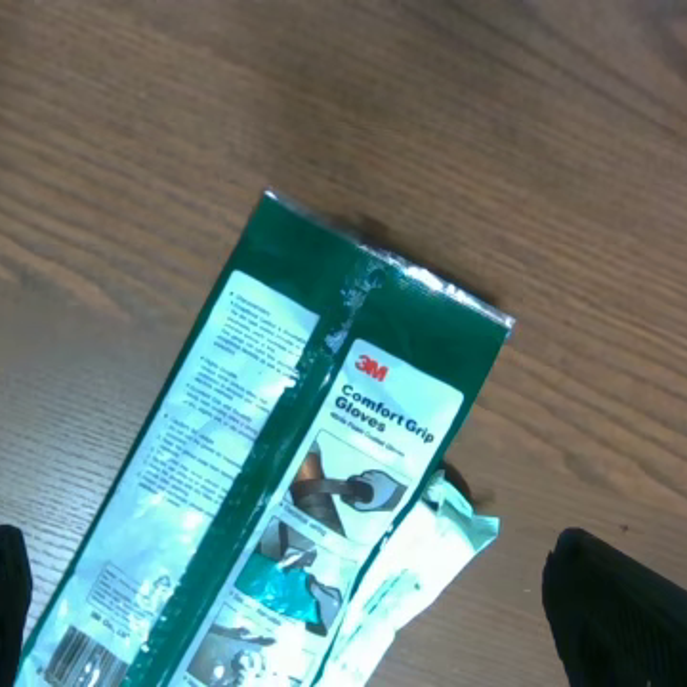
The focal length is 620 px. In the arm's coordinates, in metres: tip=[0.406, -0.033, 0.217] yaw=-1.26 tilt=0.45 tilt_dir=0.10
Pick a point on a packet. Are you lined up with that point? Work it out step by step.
Packet: pixel (336, 361)
Where the gripper would land: (237, 404)
Gap right in the picture ~ 0.048 m
Gap up in the picture ~ 0.021 m
Picture right, in the arm's axes = (cos(yaw), sin(yaw)) = (cos(-1.26), sin(-1.26)) = (0.306, -0.952)
Picture up, in the arm's axes = (-sin(yaw), cos(yaw)) = (0.952, 0.306)
Move = gap right * picture right + gap up * picture up = 0.048 * (0.306, -0.952) + 0.021 * (0.952, 0.306) = (0.035, -0.039) m
Goal = tip + move = (0.406, -0.033) + (0.035, -0.039) = (0.441, -0.072) m
Length of the move = sqrt(0.035**2 + (-0.039)**2) = 0.052 m
Lined up (within 0.02 m)? 0.052 >= 0.02, so no
